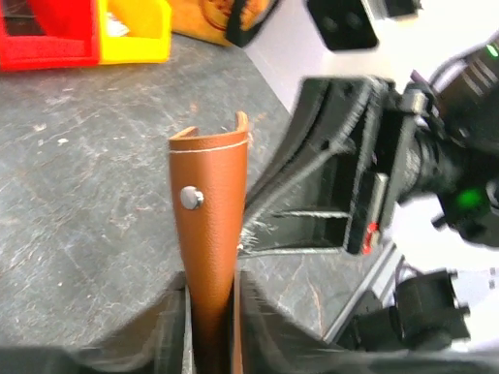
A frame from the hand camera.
[request] Cropping away the half of the image with the red bin at (25, 47), which half would be kept, left or right? Answer in JSON.
[reply] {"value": "right"}
[request] To keep a napkin apart from the red bin at (25, 47), which side of the photo, right or left, should it be placed on? Answer in JSON.
[reply] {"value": "right"}
